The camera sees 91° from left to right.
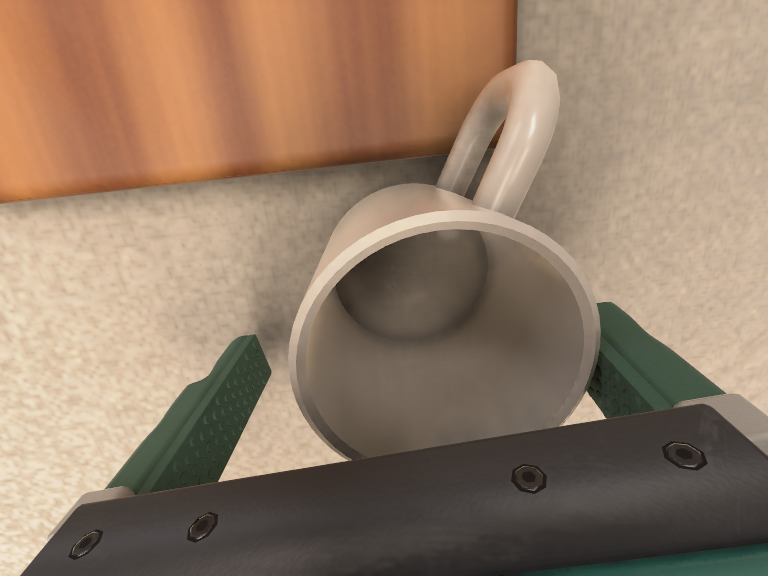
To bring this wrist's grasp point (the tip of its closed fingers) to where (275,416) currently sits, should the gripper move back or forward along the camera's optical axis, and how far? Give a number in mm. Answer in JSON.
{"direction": "forward", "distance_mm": 34}

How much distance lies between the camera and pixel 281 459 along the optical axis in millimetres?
196

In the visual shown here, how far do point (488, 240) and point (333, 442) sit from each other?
91 mm

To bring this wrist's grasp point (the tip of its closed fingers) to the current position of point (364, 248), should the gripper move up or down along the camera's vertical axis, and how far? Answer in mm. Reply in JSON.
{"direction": "up", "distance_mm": 24}

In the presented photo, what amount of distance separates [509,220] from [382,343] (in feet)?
0.310

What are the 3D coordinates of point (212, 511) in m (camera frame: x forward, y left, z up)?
(0.061, 0.028, -0.036)

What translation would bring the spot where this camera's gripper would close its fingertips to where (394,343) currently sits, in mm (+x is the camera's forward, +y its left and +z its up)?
(13, -1, -9)

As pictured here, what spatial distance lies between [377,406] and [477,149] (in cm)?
9.0

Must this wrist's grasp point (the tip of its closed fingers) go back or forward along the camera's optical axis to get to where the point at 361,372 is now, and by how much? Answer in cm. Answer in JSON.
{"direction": "back", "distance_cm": 1.8}

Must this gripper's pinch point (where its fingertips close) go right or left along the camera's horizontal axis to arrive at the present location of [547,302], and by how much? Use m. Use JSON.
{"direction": "right", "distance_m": 0.043}

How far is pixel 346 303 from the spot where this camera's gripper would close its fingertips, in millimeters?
23

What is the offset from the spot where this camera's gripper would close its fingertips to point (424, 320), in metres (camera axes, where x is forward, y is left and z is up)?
(0.013, -0.014, 0.002)

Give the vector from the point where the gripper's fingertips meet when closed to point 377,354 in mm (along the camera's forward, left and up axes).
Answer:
(0, 6, -11)

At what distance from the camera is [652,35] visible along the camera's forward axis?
0.137 metres

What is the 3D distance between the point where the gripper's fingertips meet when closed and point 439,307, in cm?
2.4

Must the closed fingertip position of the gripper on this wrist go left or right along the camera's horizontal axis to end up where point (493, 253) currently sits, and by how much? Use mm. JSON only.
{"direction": "right", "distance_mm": 39}

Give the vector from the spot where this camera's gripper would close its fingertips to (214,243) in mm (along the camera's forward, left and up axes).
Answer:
(2, 73, 34)

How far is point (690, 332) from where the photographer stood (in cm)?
18.4

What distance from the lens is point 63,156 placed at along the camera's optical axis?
0.126 m

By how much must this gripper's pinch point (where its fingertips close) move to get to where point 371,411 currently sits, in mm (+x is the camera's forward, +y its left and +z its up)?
(-33, 8, -23)
